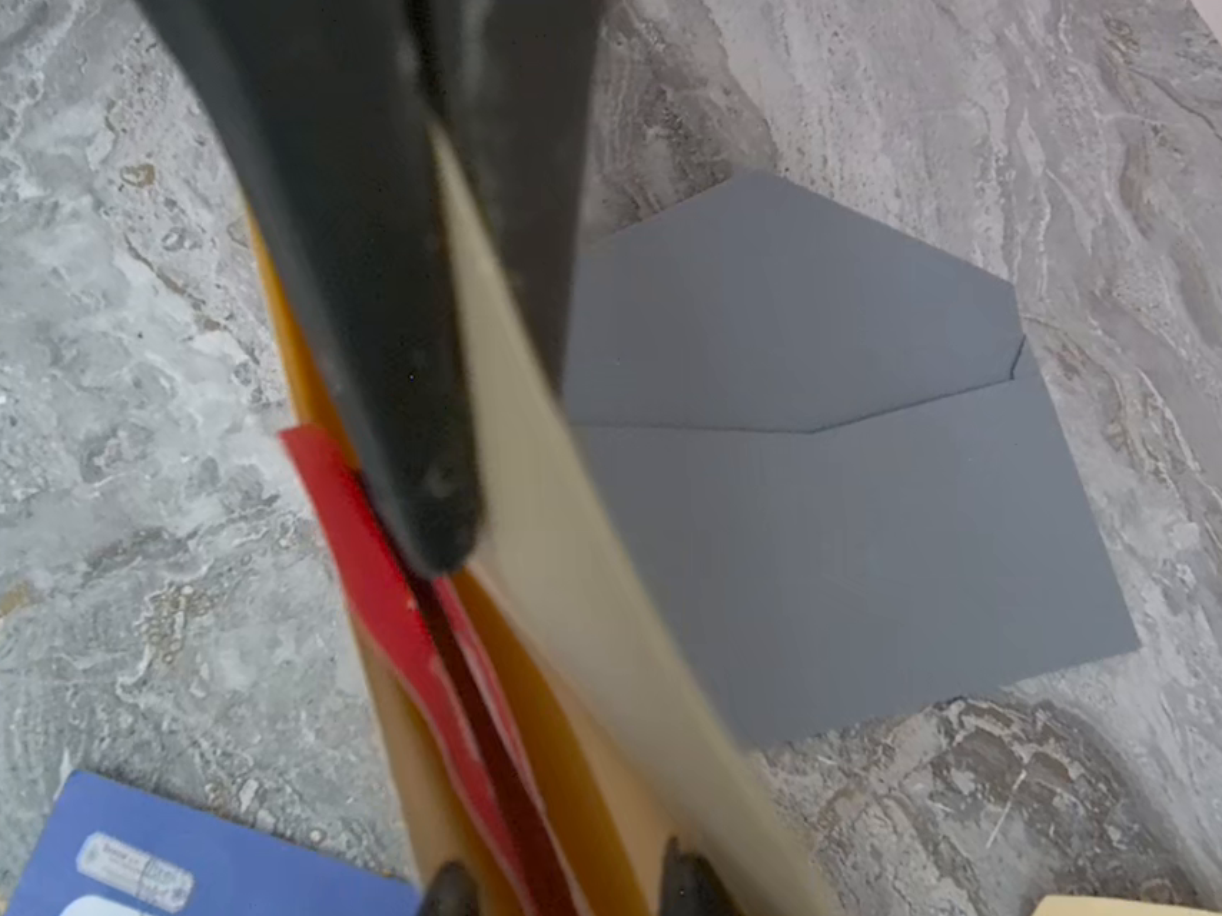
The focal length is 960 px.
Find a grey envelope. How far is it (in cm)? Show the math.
Pixel: (803, 397)
Endpoints: (729, 182), (917, 707)
Size in pixels = sqrt((917 - 729)**2 + (707 - 182)**2) = 558 px
Actual size ~ 17.3 cm
Distance from the camera = focal length * actual size / size in pixels = 960 * 17.3 / 558 = 29.8 cm
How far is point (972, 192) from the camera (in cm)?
38.8
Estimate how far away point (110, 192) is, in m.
0.26
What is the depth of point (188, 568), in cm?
23.4
